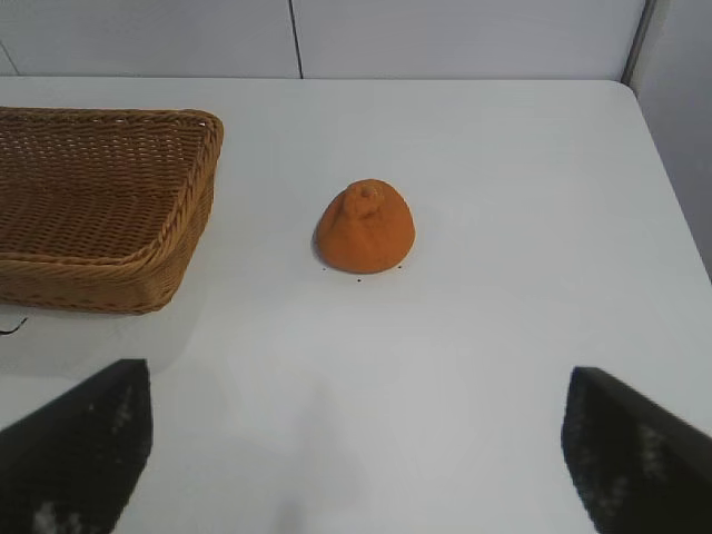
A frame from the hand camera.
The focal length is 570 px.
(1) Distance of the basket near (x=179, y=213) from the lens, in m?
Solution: I'd estimate 0.418 meters.
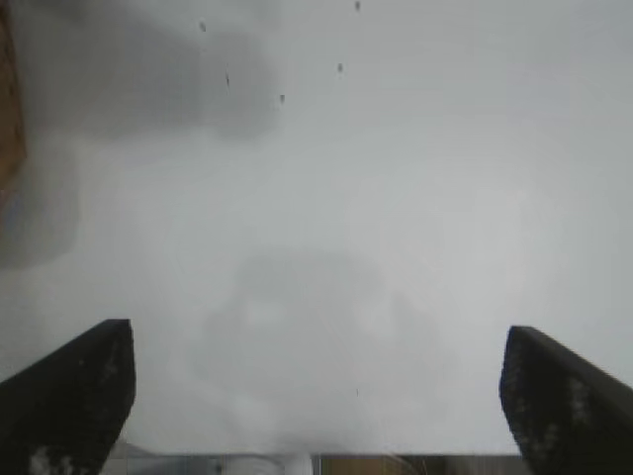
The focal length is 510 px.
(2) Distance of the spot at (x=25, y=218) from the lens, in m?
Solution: I'd estimate 0.278 meters.
